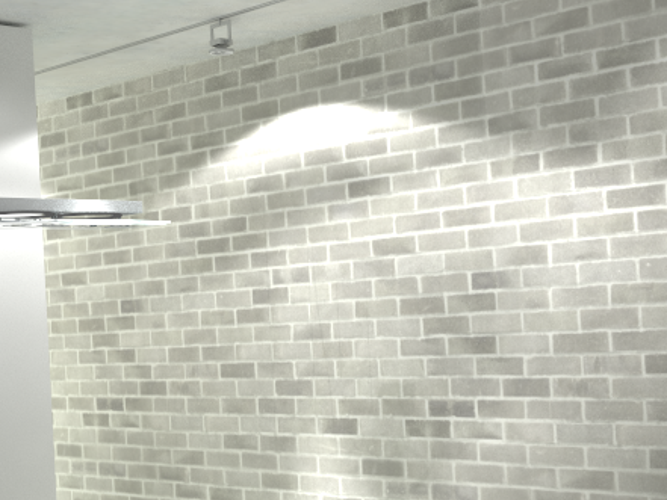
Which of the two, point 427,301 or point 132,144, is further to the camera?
point 132,144

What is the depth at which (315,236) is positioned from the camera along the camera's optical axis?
240 inches

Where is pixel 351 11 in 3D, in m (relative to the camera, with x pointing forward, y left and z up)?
(5.78, -0.08, 1.02)

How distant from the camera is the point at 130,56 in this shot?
6523 millimetres

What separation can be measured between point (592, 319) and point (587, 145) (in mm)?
657

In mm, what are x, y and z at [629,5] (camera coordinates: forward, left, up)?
(4911, -1086, 896)

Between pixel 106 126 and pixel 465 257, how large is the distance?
8.51 ft

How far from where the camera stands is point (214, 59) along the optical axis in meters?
6.62

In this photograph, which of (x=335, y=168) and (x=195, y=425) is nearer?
(x=335, y=168)

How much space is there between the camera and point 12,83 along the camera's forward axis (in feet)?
18.6

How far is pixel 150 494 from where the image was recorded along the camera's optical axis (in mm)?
7011

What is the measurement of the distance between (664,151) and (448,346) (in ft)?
4.18

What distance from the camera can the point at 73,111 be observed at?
24.6 feet

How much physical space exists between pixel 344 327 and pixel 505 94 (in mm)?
1326

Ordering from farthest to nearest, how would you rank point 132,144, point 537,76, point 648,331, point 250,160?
point 132,144, point 250,160, point 537,76, point 648,331

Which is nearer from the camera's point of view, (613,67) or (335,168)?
(613,67)

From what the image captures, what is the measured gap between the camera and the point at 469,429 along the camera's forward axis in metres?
5.46

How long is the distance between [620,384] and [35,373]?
2.41 meters

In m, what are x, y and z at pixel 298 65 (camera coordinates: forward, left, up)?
(6.18, 0.16, 0.84)

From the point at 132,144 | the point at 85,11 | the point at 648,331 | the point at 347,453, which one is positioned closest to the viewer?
the point at 648,331

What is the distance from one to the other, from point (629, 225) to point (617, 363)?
514 millimetres

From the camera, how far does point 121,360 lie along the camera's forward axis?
23.6 feet

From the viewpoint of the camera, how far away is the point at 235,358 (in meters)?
6.52
